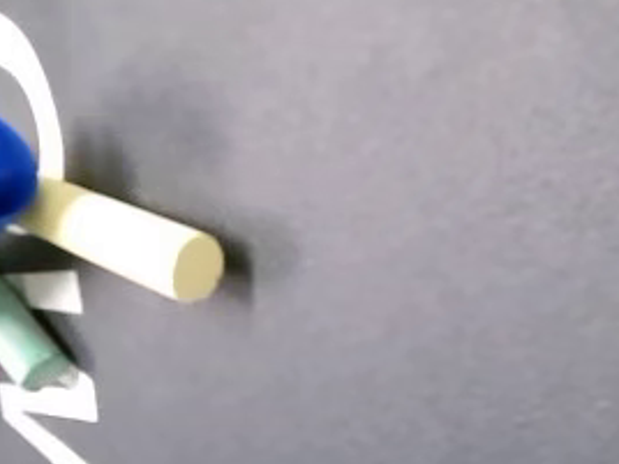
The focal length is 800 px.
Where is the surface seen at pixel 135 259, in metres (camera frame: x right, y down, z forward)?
(-0.024, 0.004, 0.111)

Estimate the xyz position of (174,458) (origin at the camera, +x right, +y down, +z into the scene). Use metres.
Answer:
(-0.023, 0.039, 0.135)

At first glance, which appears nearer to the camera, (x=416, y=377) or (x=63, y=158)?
(x=416, y=377)

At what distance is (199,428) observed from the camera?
5.03 inches

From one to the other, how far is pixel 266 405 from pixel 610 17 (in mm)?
69

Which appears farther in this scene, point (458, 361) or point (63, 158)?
point (63, 158)

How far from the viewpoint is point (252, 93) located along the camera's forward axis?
105 mm

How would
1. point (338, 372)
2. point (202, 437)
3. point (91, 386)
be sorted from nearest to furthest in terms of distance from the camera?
point (338, 372) < point (202, 437) < point (91, 386)

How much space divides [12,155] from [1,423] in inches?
3.36

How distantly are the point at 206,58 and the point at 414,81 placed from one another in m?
0.033

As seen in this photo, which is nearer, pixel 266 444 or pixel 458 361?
pixel 458 361

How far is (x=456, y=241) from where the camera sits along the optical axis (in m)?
0.088

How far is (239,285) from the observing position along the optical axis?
0.114 m

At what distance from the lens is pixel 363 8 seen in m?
0.091

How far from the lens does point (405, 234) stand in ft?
0.304

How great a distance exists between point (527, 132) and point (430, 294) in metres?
0.021

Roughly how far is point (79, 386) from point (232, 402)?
0.143ft

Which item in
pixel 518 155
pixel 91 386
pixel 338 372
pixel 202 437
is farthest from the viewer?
pixel 91 386

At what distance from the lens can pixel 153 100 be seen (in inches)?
4.66

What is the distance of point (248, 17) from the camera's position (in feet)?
0.338

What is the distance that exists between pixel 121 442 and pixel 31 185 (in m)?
0.051

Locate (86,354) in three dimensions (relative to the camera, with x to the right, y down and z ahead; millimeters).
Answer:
(-41, 22, 147)

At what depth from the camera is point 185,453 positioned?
0.132 metres
